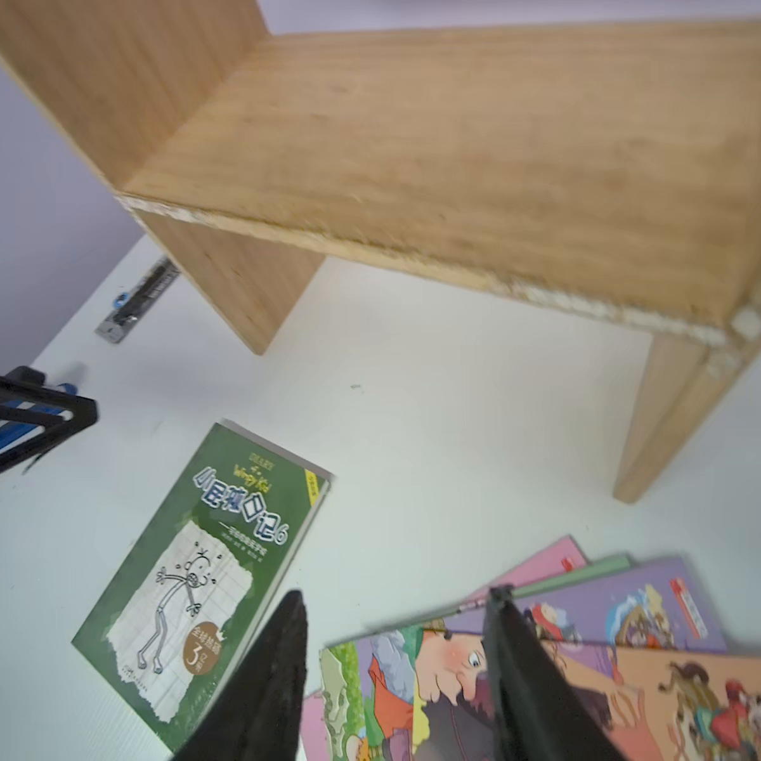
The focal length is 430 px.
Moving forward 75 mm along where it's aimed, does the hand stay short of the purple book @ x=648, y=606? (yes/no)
yes
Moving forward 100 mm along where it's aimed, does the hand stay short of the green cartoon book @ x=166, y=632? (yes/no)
yes
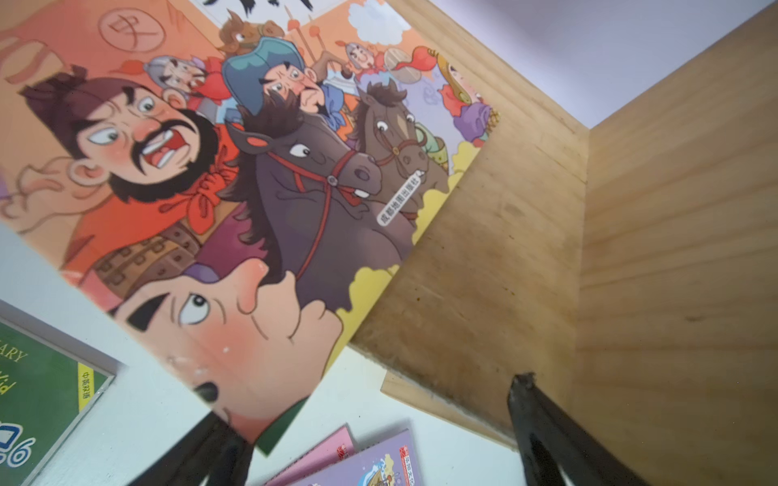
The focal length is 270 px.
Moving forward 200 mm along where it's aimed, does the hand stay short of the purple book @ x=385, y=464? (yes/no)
no
